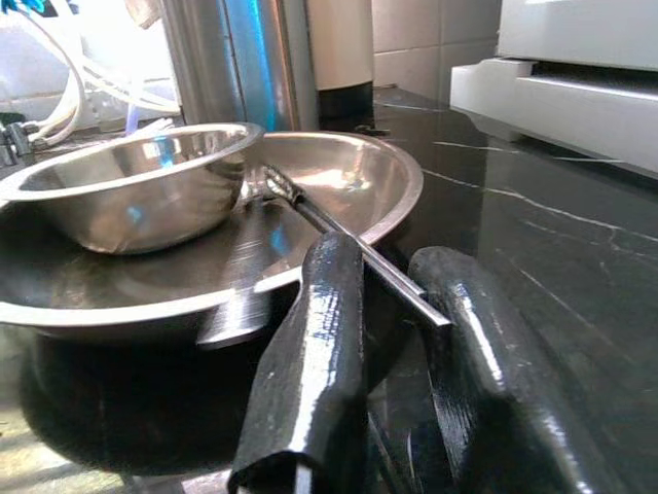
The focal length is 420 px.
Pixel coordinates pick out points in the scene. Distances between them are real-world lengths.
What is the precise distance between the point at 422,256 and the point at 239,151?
123 millimetres

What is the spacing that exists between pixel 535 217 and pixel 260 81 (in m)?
0.219

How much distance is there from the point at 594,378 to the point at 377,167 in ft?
0.453

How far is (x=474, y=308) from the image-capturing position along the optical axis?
68mm

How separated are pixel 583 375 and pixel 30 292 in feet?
0.636

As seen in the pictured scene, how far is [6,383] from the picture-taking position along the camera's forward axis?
134 millimetres

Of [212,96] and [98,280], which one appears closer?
[98,280]

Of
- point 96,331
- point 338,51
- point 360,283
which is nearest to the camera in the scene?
point 360,283

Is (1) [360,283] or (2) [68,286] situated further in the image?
(2) [68,286]

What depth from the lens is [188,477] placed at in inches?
3.95

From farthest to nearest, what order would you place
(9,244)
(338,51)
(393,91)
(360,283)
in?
(393,91) → (338,51) → (9,244) → (360,283)

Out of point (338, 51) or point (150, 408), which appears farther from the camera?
point (338, 51)

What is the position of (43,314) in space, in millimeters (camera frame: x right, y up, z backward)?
(-76, -20, -109)

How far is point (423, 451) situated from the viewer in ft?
0.318

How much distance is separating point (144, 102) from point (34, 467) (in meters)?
0.442

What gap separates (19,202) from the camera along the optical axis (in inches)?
6.84

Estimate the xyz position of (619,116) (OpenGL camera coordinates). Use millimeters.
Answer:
(214, 91, -306)

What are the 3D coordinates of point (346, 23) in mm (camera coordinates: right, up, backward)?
(17, 219, -417)

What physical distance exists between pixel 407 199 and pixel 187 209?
0.100 metres

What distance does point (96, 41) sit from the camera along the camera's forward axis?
49.9cm

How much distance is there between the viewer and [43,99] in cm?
50.5

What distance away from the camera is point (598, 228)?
191mm

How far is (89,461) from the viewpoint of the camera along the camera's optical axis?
106 mm
